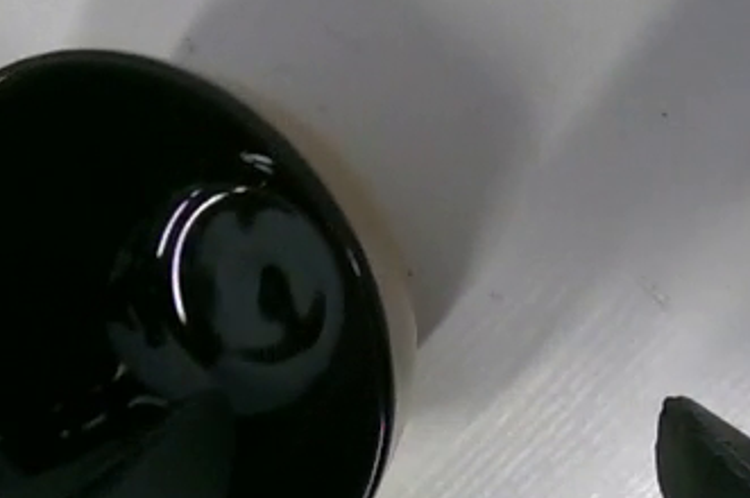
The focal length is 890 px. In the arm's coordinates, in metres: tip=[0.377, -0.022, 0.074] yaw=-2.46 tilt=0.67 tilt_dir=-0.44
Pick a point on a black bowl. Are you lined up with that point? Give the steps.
Black bowl: at (57, 336)
Going straight down, the gripper lands at: (538, 317)
Offset right in the picture ≈ -0.104 m
Offset up in the picture ≈ -0.004 m
Picture right, in the arm's axes = (cos(yaw), sin(yaw)) = (cos(-2.46), sin(-2.46)) = (-0.777, -0.630)
Picture up, in the arm's axes = (-sin(yaw), cos(yaw)) = (0.630, -0.777)
Move = offset right × picture right + offset up × picture up = -0.104 × (-0.777, -0.630) + (-0.004) × (0.630, -0.777) = (0.078, 0.069) m
New position = tip + move = (0.377, -0.022) + (0.078, 0.069) = (0.455, 0.047) m
Distance to move = √(0.078² + 0.069²) = 0.104 m
Lined up (within 0.02 m)? 0.104 ≥ 0.02, so no
